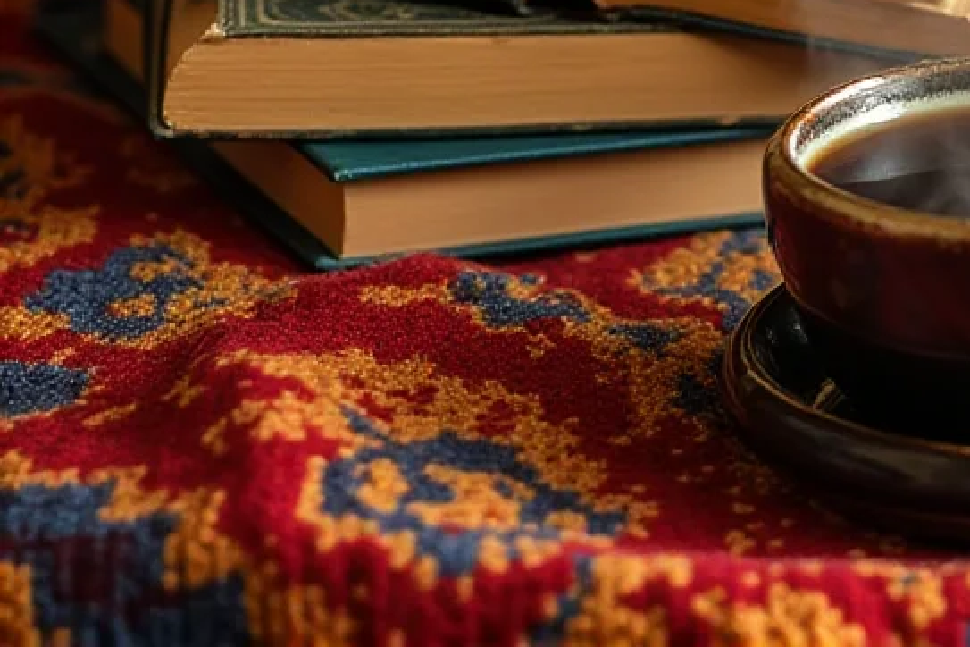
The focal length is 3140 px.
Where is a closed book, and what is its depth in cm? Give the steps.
Pixel: (438, 172)
Edge pixels: (36, 27), (754, 220)
Apparent size = √((754 - 36)² + (220 - 27)²) = 743 px
Real size ≈ 17.8 cm
Distance from the camera = focal length × real size / apparent size = 3140 × 17.8 / 743 = 75.2 cm
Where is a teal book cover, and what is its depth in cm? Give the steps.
Pixel: (351, 161)
Edge pixels: (40, 33), (758, 220)
Apparent size = √((758 - 40)² + (220 - 33)²) = 742 px
Real size ≈ 18.6 cm
Distance from the camera = focal length × real size / apparent size = 3140 × 18.6 / 742 = 78.7 cm
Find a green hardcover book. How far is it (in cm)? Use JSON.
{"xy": [418, 47], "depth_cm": 74.6}
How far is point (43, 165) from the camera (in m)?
0.793
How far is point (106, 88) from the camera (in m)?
0.852
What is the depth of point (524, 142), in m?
0.747
